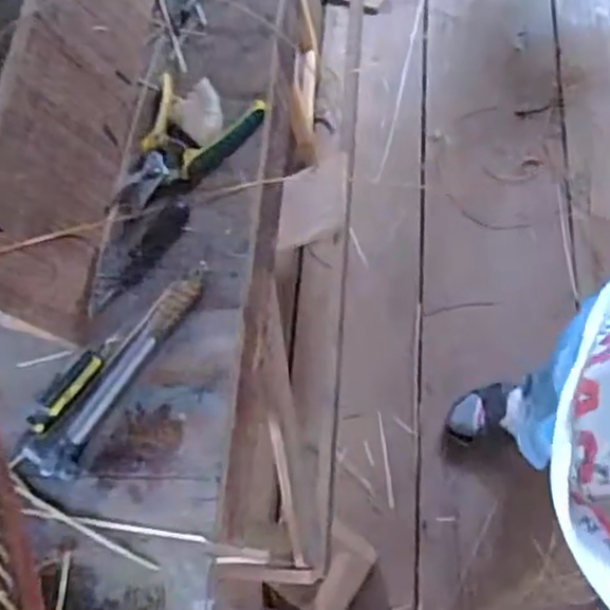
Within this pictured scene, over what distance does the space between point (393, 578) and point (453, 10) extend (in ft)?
3.826

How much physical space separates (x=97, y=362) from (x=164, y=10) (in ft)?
1.410

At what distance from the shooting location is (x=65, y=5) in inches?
31.01

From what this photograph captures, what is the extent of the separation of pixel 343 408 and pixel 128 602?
0.729 m

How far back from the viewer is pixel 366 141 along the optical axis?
154.5cm

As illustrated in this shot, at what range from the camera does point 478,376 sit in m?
1.357

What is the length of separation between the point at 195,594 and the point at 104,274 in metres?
0.324

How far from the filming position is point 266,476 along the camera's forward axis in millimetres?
996

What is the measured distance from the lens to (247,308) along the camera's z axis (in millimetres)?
754

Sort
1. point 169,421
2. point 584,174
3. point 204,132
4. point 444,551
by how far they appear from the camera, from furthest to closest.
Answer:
1. point 584,174
2. point 444,551
3. point 204,132
4. point 169,421

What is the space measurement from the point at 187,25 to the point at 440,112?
31.19 inches

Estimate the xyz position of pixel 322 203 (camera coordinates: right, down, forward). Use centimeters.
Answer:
(3.7, -18.2, 129.0)

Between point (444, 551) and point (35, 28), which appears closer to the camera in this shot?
point (35, 28)

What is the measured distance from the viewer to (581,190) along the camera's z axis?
140.4cm

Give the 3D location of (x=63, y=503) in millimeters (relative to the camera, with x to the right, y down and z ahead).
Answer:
(-210, 173, 710)

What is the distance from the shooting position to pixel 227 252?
773 mm

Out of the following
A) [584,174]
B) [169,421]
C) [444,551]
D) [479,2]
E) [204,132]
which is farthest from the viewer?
[479,2]

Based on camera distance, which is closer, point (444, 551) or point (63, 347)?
point (63, 347)

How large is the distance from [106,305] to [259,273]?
155mm

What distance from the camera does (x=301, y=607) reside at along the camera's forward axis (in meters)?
1.280

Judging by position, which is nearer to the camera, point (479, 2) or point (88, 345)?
point (88, 345)

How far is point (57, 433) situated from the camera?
730 millimetres

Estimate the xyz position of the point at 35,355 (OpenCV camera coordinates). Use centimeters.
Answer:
(-26.9, 4.7, 79.9)
